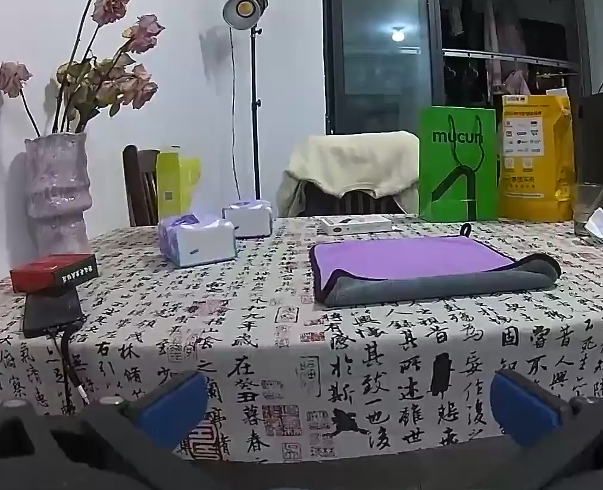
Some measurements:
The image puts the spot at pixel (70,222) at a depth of 74 centimeters.
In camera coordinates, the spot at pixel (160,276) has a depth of 62 centimeters.
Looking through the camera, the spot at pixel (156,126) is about 146 centimeters away.
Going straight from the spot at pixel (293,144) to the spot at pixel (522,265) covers 191 centimeters.
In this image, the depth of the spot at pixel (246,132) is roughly 214 centimeters.
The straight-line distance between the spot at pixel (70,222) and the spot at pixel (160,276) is 27 centimeters.
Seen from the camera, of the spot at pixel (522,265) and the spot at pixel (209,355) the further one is the spot at pixel (522,265).
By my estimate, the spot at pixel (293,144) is 230 centimeters from the camera.
